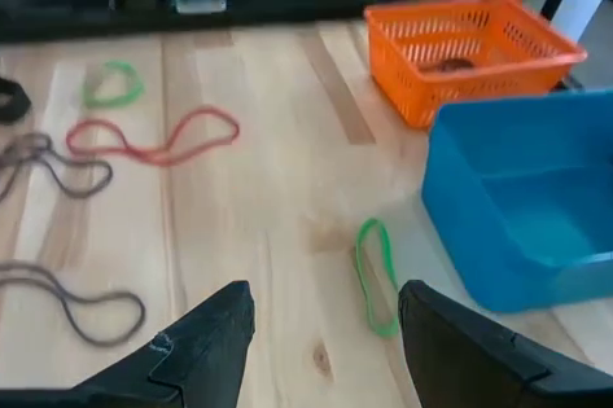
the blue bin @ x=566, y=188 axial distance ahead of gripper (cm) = 21
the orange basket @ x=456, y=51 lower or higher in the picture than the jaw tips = higher
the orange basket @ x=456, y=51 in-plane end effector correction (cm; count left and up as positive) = (-15, 8)
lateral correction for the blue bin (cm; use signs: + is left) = -20
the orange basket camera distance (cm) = 41
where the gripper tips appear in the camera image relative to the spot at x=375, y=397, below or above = above
